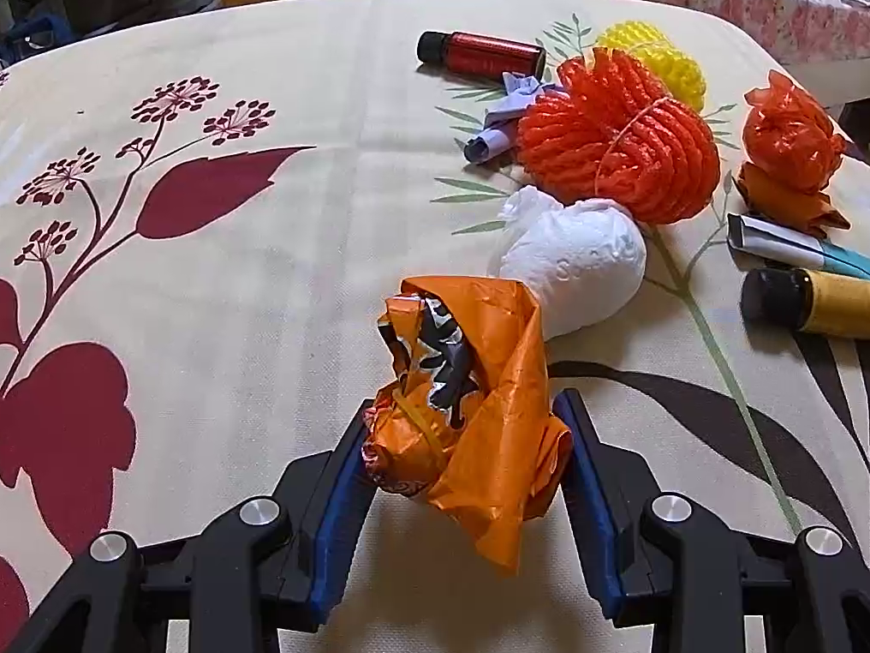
> Imagine someone sliding the red plastic bag at (792, 140) over to the orange wrapper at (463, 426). Right or left, in the image?
left
> If the robot picked up the orange wrapper and set it down at the red plastic bag at (792, 140), would the object move farther from the camera or closer to the camera?
farther
> Using the red plastic bag at (792, 140) as the anchor, which vertical direction in the image is the orange wrapper? Answer up or down.
down
> Given a maximum jaw aperture of 16mm, is the orange wrapper too wide to be grasped between the jaws?
yep
